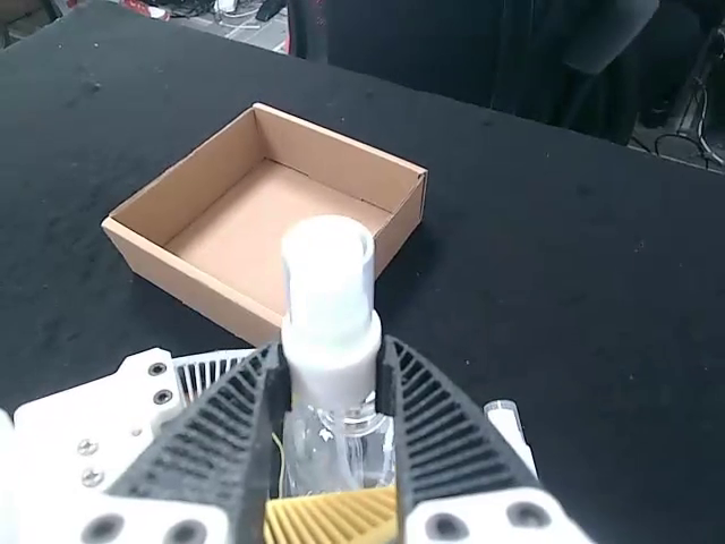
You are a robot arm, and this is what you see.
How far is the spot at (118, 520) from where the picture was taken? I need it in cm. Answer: 7.2 centimetres.
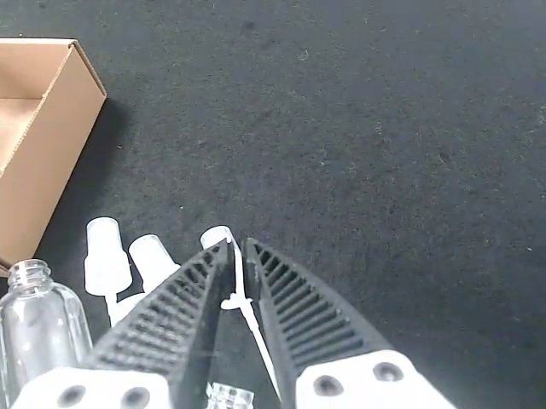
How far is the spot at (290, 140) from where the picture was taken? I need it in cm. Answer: 26.0 centimetres.
